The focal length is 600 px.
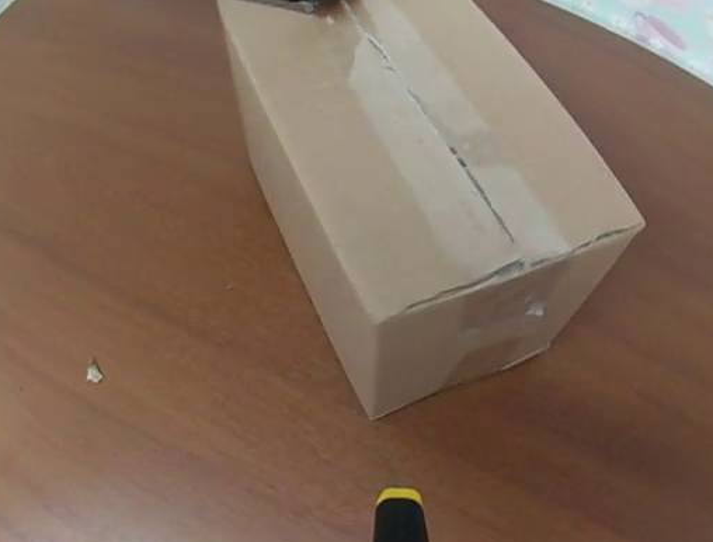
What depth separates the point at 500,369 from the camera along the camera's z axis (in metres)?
0.38

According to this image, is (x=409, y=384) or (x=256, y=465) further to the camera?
(x=256, y=465)

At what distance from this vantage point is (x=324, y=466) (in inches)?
13.78

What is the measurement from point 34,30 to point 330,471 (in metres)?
0.59

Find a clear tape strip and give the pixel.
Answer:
[435,127]

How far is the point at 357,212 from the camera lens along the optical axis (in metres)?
0.25

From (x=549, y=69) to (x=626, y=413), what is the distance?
1.059 ft

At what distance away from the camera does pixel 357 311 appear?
0.805ft

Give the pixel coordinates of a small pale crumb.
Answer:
(93, 372)

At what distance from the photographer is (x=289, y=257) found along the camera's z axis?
16.29 inches

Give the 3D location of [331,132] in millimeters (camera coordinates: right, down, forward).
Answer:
(-12, -63, 266)

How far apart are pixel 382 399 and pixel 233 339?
0.383 feet

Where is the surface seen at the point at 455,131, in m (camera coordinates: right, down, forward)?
(0.044, -0.065, 0.265)

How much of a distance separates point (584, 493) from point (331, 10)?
1.080 feet

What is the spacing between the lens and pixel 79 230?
42.8cm

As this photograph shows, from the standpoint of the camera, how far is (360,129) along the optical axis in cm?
26.6

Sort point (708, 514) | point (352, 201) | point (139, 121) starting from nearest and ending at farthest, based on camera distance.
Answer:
1. point (352, 201)
2. point (708, 514)
3. point (139, 121)

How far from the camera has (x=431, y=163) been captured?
0.26 metres

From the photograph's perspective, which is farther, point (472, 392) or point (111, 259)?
point (111, 259)
